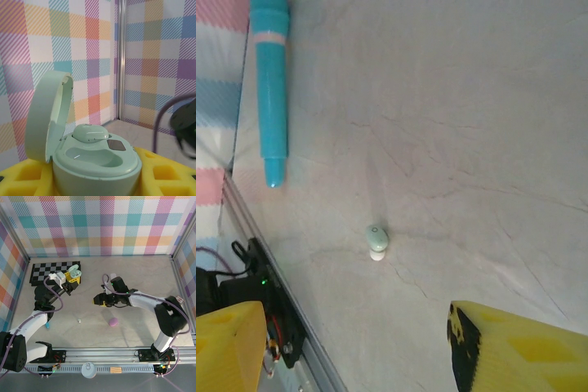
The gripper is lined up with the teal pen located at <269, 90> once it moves 9.7 cm to the left and 2.0 cm up.
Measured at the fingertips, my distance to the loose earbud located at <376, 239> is 15.1 cm.
